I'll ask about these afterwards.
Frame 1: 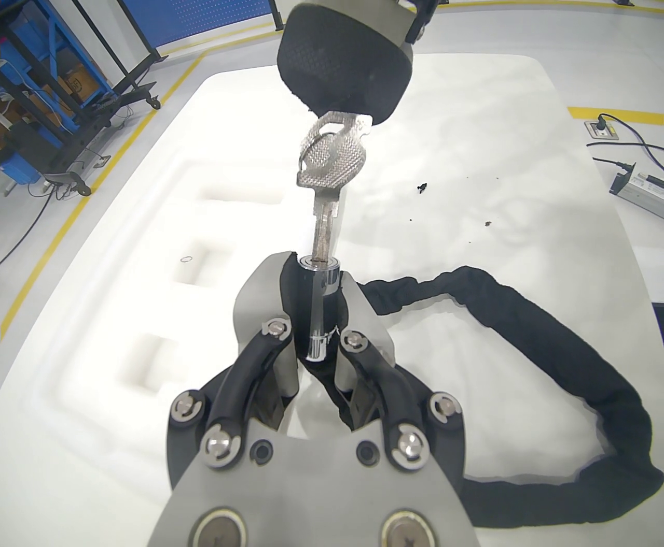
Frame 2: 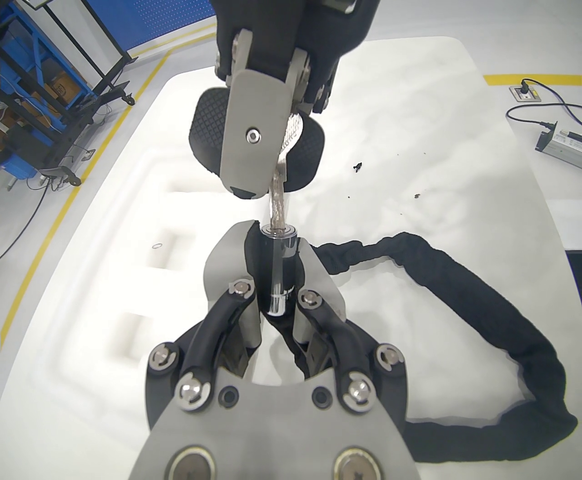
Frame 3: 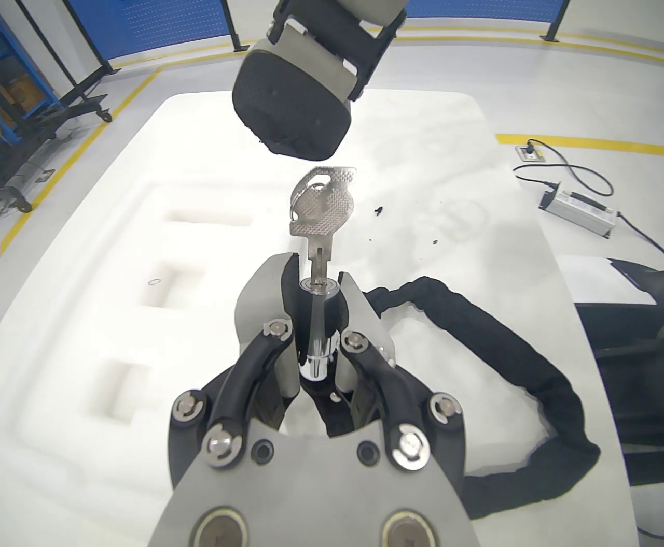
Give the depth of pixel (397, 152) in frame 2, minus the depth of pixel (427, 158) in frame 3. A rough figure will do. -8 cm.
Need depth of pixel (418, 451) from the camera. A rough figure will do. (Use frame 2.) 13 cm.
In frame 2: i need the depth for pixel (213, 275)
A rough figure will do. 10 cm.
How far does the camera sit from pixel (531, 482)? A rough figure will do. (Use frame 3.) 15 cm.
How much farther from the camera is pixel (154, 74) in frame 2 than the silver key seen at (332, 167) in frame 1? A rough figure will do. 204 cm.
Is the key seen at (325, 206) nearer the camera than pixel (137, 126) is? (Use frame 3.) Yes.
